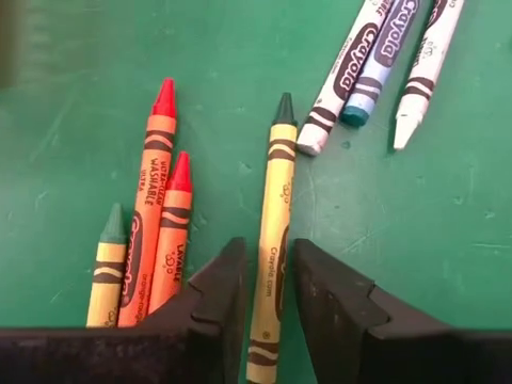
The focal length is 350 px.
Operator: If the end effector should aim straight at the yellow-green crayon seen at x=271, y=225, what in-plane move is needed (m)?
Robot: left 0.001, up 0.011
